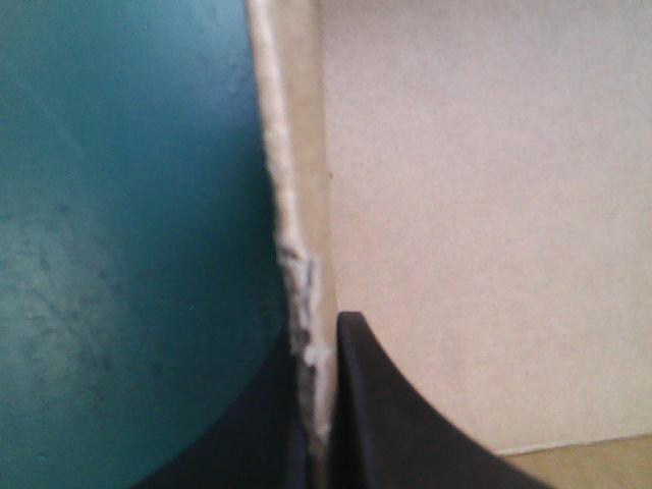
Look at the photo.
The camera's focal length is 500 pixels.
Tell me the distance from the viewpoint to the box @ (479, 204). Use a full sentence.
The range from the camera to the box @ (479, 204) is 187 mm.
Please report the distance between the lens and the surface at (360, 230). Use a full sentence.
Looking through the camera, the surface at (360, 230) is about 185 mm away.
Seen from the camera, which is farther off, the surface at (387, 429) or the surface at (74, 375)? Use a full sentence.
Of the surface at (387, 429) and the surface at (74, 375), the one farther from the camera is the surface at (74, 375).
Is the camera more than 300 mm away from the surface at (164, 73)? True or false?
false
Checking: how far is the surface at (80, 148) from my camera right now? Use a full sentence.
Along the camera's viewing axis, the surface at (80, 148) is 174 mm out.
Distance of the surface at (111, 151) from the lens? Use a full sentence.
From the look of it, the surface at (111, 151) is 175 mm from the camera.
